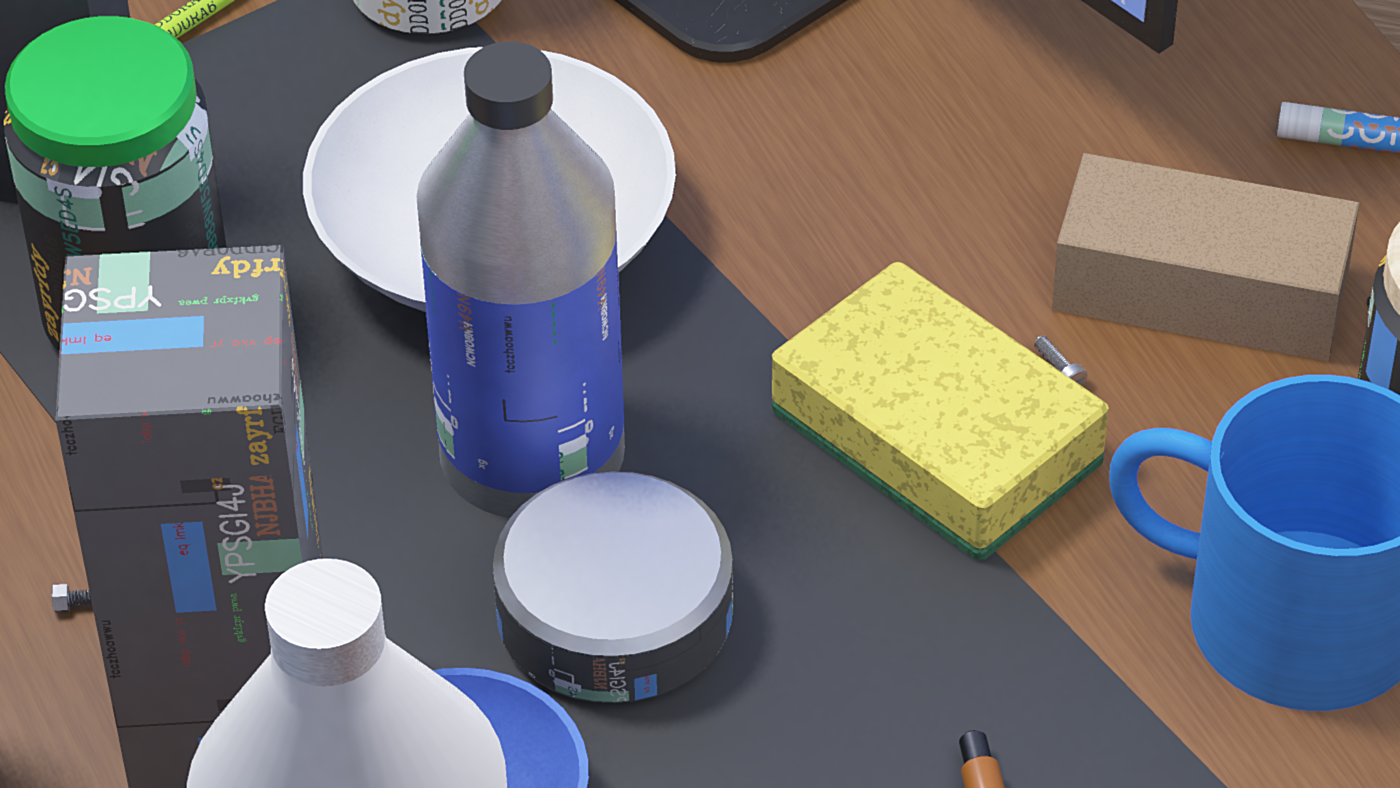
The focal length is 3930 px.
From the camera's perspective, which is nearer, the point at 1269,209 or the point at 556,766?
the point at 556,766

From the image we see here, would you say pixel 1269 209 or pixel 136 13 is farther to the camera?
pixel 136 13

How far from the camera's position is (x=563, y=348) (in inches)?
54.53

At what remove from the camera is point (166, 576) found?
50.17 inches

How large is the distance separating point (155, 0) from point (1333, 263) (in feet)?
1.667

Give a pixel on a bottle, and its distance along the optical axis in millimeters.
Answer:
(520,290), 1358 millimeters

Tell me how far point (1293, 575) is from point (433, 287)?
31.5cm

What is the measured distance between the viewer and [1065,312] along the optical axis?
151.6 cm

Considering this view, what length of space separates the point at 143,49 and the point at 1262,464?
1.421 ft

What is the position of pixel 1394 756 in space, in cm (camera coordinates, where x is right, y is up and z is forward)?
(24.3, -12.7, 137.2)

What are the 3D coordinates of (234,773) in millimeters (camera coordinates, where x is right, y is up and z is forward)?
(-125, -102, 1053)

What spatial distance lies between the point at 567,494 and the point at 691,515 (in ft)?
0.150

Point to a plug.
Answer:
(979, 762)

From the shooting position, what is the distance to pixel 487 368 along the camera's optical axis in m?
1.390

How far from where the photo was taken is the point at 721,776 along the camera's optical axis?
1.368 m

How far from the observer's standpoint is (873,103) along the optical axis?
1.597 metres

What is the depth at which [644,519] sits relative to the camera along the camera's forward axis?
140.2 centimetres

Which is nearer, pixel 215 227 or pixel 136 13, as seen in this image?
pixel 215 227

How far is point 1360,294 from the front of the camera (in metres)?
1.522
